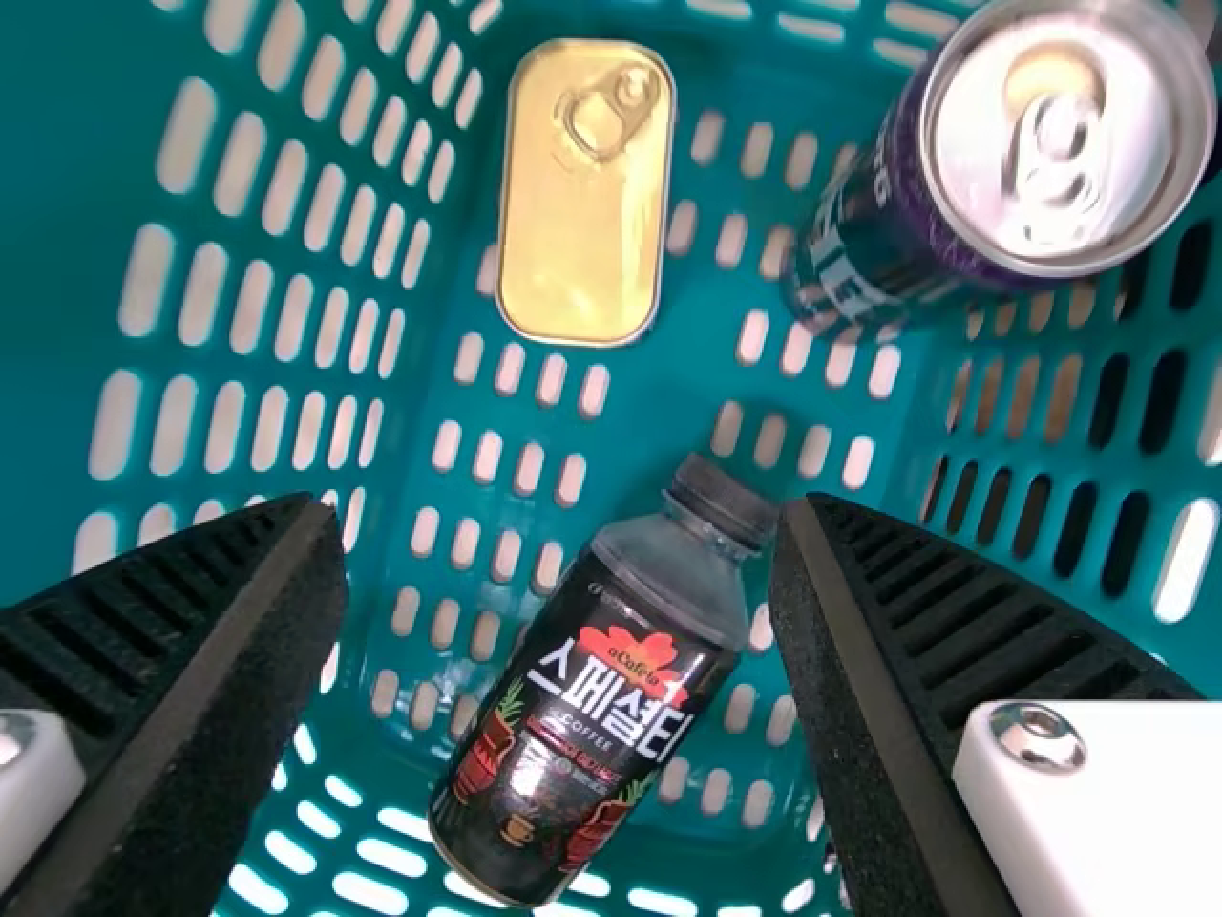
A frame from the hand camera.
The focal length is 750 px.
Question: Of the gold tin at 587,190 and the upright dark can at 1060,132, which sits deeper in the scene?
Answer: the gold tin

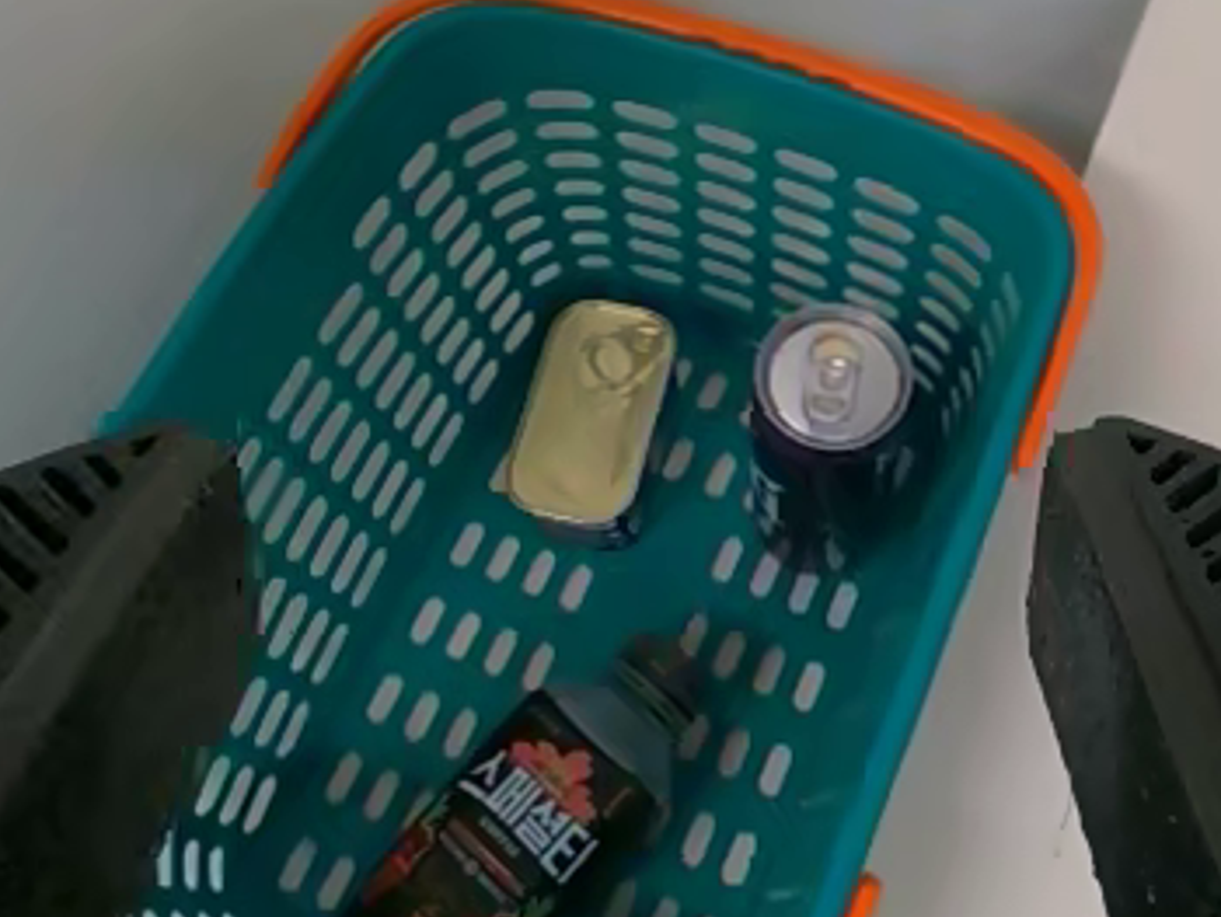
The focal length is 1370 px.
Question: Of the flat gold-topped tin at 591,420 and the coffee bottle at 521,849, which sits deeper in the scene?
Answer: the flat gold-topped tin

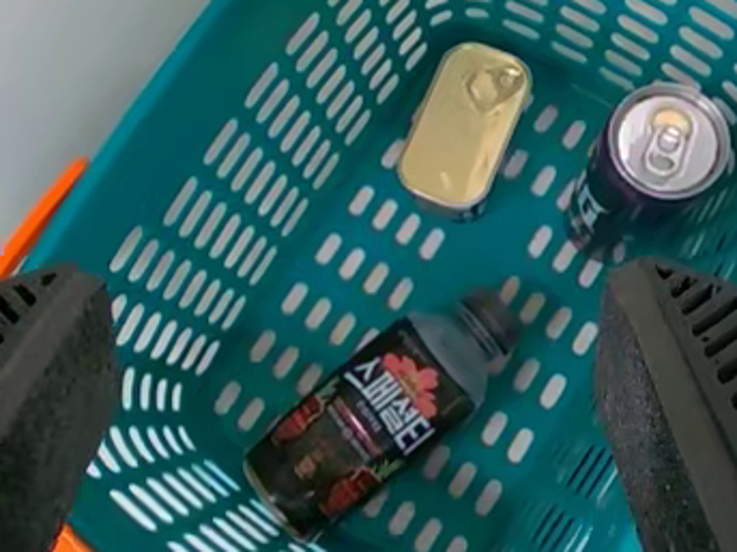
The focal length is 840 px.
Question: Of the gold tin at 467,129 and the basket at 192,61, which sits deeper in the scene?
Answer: the gold tin

